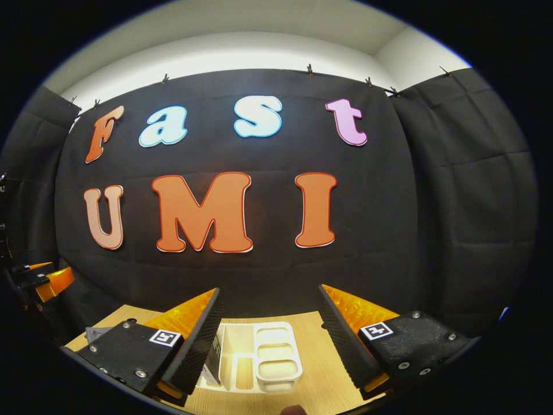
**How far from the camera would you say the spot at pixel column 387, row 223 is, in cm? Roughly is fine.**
75 centimetres

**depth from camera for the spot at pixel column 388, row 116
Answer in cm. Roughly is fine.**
74 centimetres

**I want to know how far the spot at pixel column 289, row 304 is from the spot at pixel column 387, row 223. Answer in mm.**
609 millimetres

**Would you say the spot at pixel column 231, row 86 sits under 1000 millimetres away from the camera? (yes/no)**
yes

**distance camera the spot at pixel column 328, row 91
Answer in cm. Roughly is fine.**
71 centimetres

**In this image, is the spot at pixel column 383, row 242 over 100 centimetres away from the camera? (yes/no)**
no

